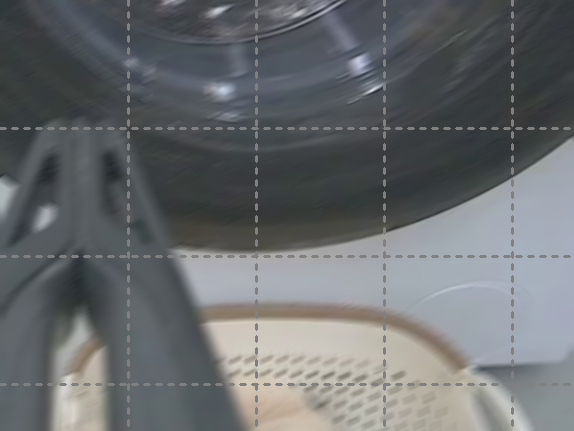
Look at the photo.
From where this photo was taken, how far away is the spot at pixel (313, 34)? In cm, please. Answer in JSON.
{"estimate_cm": 49.4}

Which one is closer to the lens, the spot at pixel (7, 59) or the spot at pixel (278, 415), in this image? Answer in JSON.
{"estimate": "spot at pixel (7, 59)"}

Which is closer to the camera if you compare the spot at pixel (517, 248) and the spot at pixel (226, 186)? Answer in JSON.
{"estimate": "spot at pixel (226, 186)"}

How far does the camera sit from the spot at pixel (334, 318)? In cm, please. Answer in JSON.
{"estimate_cm": 59.7}

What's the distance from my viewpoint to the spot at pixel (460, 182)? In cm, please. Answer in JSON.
{"estimate_cm": 51.3}

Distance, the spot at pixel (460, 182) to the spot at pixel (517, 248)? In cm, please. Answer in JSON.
{"estimate_cm": 13.5}

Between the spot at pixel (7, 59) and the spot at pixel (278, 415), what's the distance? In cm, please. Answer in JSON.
{"estimate_cm": 36.4}

